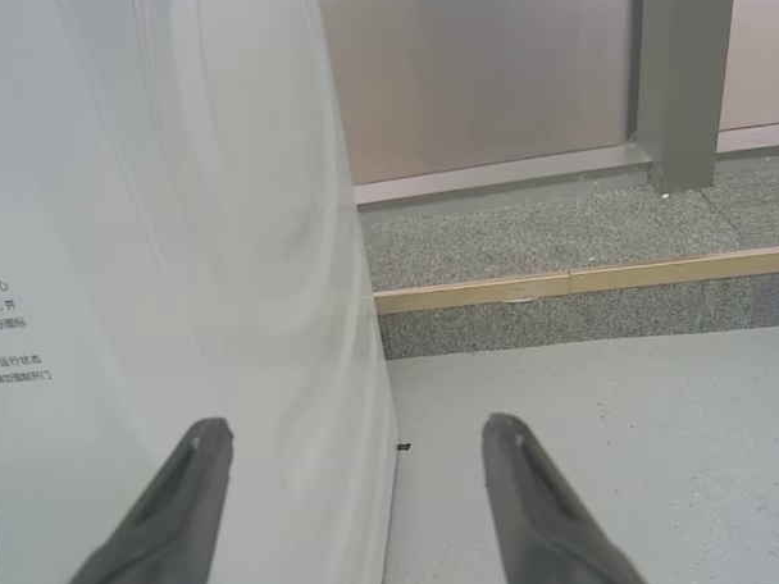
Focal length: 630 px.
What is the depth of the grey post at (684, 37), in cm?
89.9
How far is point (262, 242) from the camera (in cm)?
35.3
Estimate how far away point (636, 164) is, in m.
1.048
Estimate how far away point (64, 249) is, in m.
0.193
